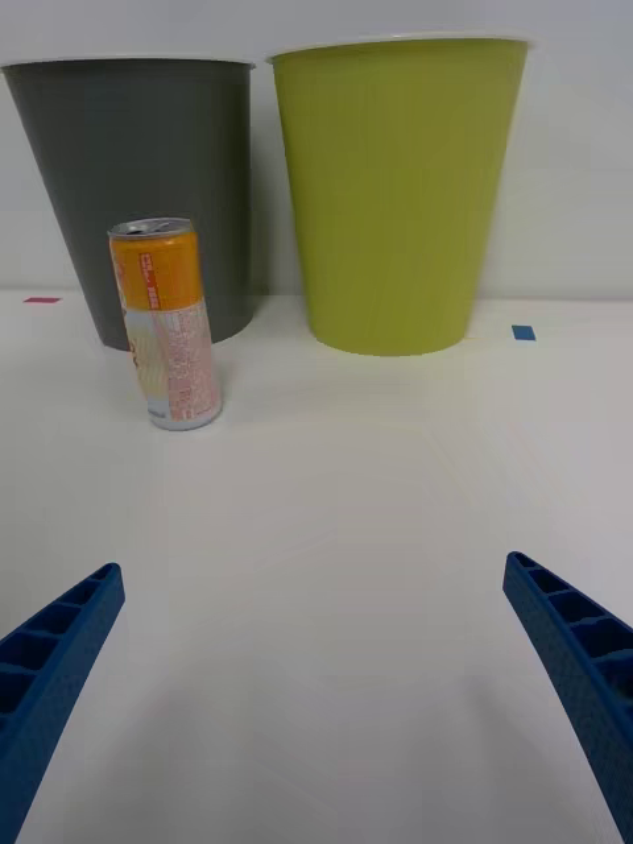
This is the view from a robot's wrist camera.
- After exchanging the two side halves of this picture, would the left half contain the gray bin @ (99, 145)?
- No
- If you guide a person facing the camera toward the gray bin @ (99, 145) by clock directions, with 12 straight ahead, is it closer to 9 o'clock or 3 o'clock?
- 3 o'clock
